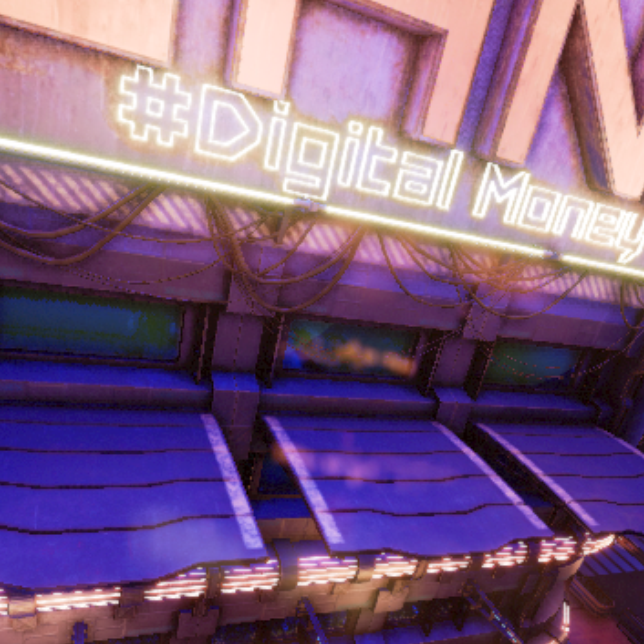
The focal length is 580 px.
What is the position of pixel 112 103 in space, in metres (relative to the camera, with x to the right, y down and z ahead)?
(-2.62, -2.68, 8.02)

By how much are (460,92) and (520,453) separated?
280 inches

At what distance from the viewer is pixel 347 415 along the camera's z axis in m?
12.0

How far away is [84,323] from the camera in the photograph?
1051 cm

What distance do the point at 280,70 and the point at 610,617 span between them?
96.5ft

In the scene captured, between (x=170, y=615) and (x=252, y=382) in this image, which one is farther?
(x=170, y=615)

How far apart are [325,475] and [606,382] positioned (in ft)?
31.0

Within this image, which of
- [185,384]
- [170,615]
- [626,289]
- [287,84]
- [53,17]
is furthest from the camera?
[626,289]

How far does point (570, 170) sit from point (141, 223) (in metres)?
7.37

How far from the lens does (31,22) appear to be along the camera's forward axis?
696 centimetres

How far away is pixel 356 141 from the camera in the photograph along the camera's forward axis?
9166mm

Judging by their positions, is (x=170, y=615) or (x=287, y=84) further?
(x=170, y=615)

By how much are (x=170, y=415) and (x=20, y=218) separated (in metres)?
3.80

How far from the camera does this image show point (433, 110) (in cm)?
875

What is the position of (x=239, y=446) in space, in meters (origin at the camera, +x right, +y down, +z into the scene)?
(-1.59, 2.50, 11.34)

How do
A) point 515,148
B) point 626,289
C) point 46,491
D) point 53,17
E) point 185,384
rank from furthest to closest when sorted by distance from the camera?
point 626,289 → point 185,384 → point 515,148 → point 46,491 → point 53,17

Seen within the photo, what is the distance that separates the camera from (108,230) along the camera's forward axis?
8.80 metres

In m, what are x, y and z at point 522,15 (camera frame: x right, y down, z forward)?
(2.94, -4.35, 9.02)

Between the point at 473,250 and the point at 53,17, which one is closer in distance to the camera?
the point at 53,17

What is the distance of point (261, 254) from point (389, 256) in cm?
235

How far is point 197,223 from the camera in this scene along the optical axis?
9.63 meters

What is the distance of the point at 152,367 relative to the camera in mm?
10972

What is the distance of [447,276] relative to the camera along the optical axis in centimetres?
1147
